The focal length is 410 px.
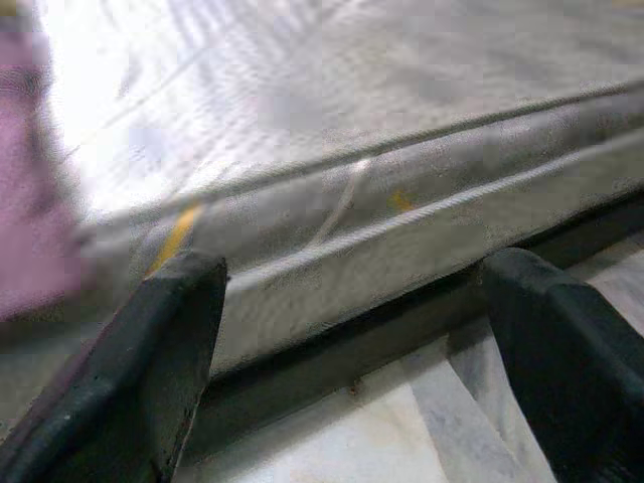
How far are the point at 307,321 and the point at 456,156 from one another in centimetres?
20.8

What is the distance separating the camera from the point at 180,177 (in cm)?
29.1

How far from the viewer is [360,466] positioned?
0.56 m

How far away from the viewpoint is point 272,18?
1.630 ft

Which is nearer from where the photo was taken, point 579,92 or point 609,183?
point 579,92

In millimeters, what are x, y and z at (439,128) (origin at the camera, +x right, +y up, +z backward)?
(102, 98, -362)

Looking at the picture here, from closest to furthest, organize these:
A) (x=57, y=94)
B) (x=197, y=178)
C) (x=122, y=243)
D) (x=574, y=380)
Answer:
(x=574, y=380) → (x=122, y=243) → (x=197, y=178) → (x=57, y=94)

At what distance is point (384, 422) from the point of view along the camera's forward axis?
0.61 meters

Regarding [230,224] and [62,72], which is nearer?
[230,224]

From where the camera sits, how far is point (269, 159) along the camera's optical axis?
31.2 cm

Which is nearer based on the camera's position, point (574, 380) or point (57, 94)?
point (574, 380)

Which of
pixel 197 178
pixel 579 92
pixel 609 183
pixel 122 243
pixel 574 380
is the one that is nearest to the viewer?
pixel 574 380

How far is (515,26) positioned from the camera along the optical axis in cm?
54.8

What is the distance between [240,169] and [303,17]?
1.002 feet

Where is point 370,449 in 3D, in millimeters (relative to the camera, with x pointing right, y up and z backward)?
(66, -297, -579)

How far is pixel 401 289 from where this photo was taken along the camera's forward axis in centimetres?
46.9

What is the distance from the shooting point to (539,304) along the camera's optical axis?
7.5cm

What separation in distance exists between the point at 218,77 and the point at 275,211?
0.579 feet

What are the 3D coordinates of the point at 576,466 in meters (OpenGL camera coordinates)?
(0.042, -0.038, -0.069)

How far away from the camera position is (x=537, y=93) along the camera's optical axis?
16.84 inches

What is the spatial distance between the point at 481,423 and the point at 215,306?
64.6 centimetres

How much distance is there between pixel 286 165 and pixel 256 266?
0.260 ft

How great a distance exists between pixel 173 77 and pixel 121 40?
0.10 metres
